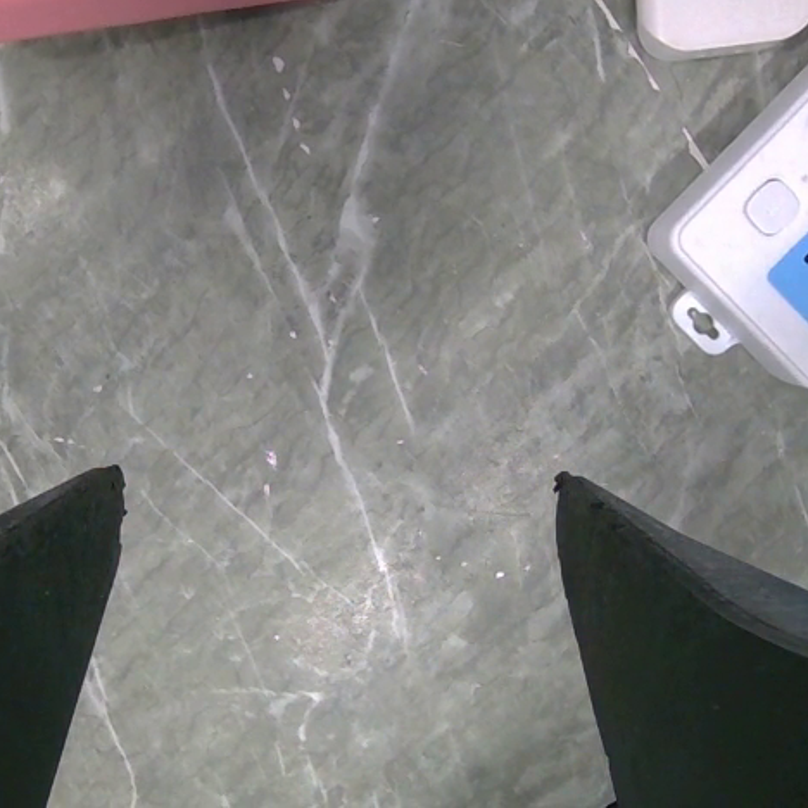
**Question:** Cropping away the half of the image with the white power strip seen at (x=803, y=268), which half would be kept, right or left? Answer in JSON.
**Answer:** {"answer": "left"}

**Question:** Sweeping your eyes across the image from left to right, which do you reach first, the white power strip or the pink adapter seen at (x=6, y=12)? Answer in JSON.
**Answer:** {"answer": "the pink adapter"}

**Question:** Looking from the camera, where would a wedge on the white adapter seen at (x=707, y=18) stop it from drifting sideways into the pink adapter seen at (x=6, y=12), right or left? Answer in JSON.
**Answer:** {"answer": "left"}

